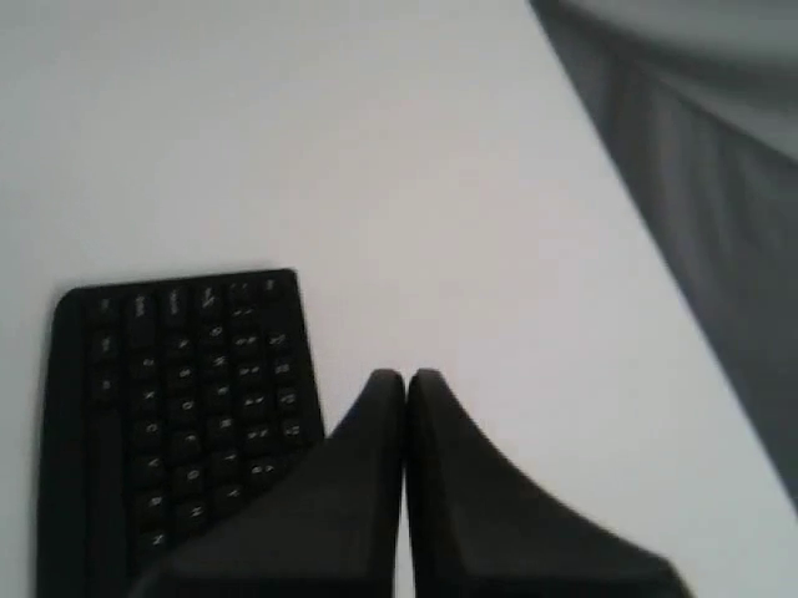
Relative to the gripper, how far over to the left or right is the keyboard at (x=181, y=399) (m)? No need to be exact.
Answer: 0.12 m left
Forward distance along the tool axis, fingertips to the keyboard (m)? No need to be exact.
Answer: 0.20 m
The key at (x=140, y=312), relative to the gripper: left side or right side?
Answer: left
Would a 0.14 m advance of the TCP along its approach vector fall short of the key at (x=140, y=312)? (Y/N)
Answer: Y
